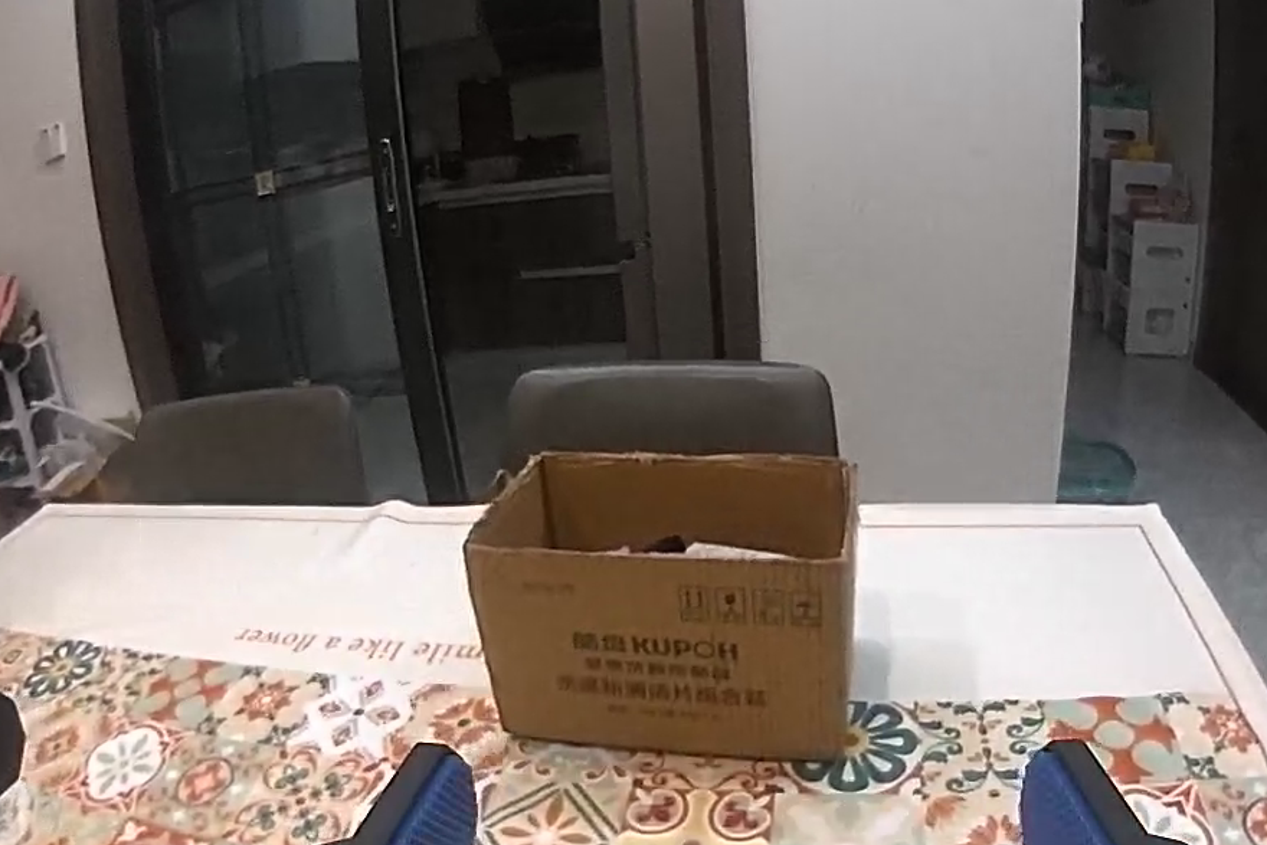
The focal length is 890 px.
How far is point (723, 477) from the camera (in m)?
0.627
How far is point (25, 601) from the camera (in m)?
0.765
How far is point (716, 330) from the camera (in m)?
1.730
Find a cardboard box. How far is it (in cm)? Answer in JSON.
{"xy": [704, 655], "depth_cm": 52.1}
